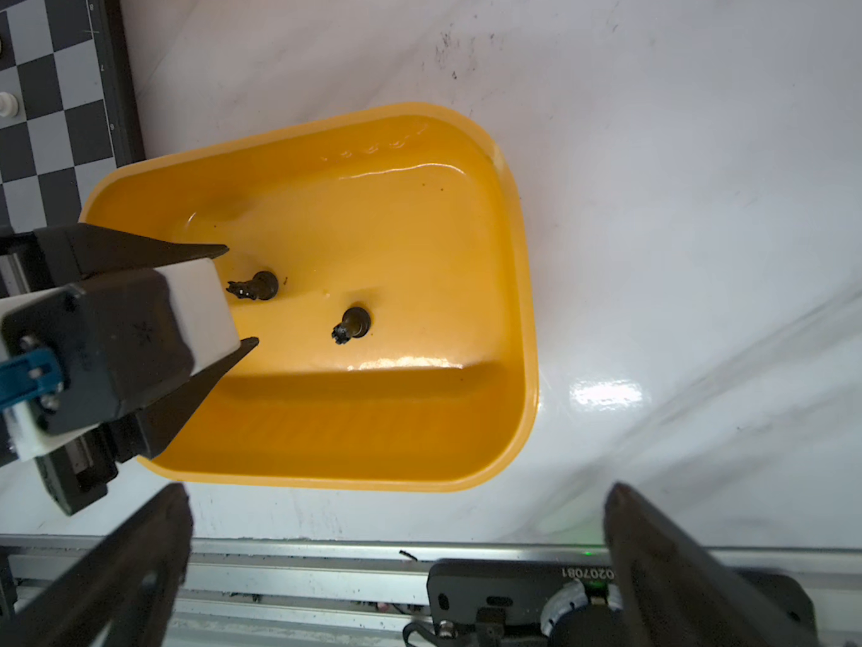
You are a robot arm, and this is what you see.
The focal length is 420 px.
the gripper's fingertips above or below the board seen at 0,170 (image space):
below
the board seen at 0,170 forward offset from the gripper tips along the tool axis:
24.7 centimetres
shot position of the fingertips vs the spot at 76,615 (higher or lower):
higher
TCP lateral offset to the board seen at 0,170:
28.4 centimetres to the left
